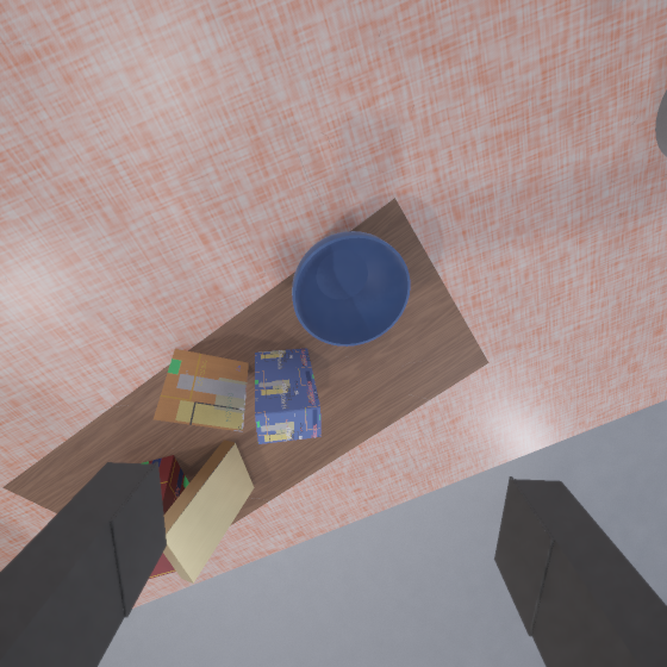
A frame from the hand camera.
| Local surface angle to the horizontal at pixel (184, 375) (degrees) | 80° |
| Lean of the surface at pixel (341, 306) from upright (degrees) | 52° |
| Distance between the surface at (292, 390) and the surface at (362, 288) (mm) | 110 mm |
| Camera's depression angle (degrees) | 59° |
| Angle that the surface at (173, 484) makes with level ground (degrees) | 89° |
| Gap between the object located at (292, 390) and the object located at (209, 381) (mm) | 7 mm |
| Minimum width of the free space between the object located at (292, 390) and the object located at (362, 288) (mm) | 33 mm |
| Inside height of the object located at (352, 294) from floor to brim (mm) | 42 mm |
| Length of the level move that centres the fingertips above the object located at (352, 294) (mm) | 69 mm |
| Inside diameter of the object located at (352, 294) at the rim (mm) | 90 mm |
